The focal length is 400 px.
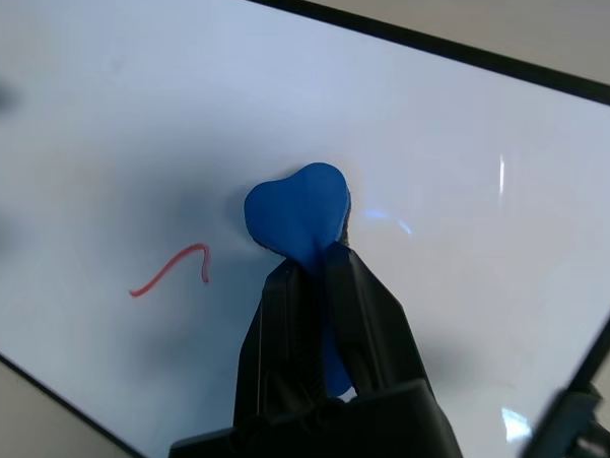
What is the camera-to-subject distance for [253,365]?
0.301 feet

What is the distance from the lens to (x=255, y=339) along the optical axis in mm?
98

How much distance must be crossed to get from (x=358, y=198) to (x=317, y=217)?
0.056m

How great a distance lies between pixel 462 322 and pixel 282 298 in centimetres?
10.3

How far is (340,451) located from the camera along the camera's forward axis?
0.201 ft

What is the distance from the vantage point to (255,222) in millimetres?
133

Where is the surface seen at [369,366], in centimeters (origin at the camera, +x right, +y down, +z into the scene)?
(1.3, 2.8, 8.0)

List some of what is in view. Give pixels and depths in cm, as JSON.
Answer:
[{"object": "eraser", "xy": [294, 208], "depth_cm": 13.1}, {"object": "short red stroke", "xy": [182, 253], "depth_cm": 20.3}]

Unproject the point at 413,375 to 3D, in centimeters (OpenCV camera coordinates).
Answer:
(2.2, 2.9, 7.9)

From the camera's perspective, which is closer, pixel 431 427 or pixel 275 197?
pixel 431 427

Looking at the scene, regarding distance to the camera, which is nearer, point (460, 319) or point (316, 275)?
point (316, 275)

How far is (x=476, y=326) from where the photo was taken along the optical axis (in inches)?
6.75

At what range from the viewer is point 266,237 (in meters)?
0.131

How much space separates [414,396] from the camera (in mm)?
64

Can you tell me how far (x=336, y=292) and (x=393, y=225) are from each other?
8.6 centimetres

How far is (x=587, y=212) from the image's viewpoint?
0.157 metres
